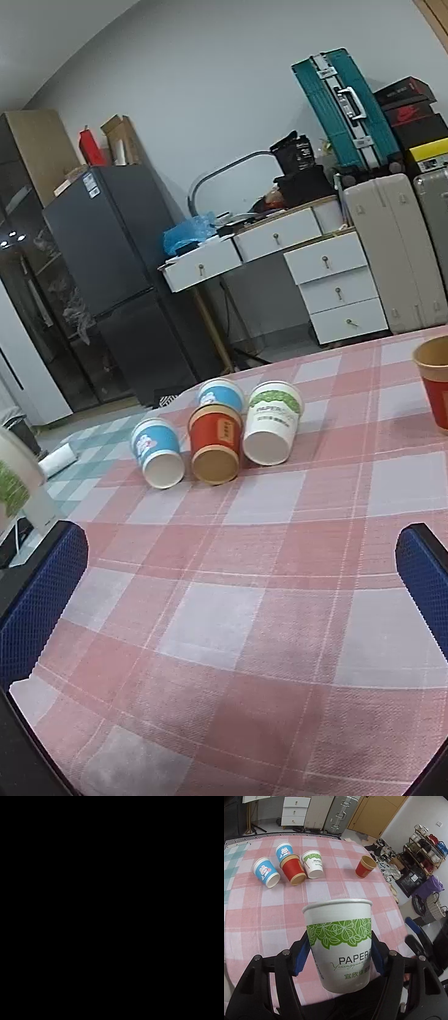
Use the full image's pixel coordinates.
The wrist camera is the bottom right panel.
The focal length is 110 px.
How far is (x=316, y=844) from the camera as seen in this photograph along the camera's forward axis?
1.530 feet

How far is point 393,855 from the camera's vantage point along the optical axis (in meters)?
1.706

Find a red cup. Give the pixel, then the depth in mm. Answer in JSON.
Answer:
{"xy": [365, 866], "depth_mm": 387}

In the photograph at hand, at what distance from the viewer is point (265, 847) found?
0.356 metres

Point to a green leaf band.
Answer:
(341, 933)

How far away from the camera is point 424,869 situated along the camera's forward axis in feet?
3.745

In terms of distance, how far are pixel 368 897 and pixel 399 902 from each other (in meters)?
1.124

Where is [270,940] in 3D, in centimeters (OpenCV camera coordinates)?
(-17.7, 8.9, 23.8)

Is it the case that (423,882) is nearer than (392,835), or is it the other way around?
(423,882)

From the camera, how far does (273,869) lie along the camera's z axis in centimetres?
27.0

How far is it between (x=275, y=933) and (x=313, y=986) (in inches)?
6.91

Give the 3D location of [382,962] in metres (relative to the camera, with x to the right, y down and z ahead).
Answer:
(0.037, 0.044, 0.072)

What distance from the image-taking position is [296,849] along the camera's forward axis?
40.9 centimetres

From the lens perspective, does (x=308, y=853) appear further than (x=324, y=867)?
No

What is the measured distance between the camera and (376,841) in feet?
6.582

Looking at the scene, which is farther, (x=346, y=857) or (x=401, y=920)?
(x=346, y=857)

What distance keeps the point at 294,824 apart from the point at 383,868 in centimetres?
146.9

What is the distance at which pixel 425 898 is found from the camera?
1076 mm

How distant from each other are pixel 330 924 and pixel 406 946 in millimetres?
469
